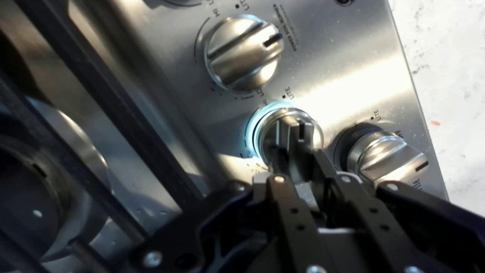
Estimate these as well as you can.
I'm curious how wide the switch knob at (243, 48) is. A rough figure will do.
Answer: 41 mm
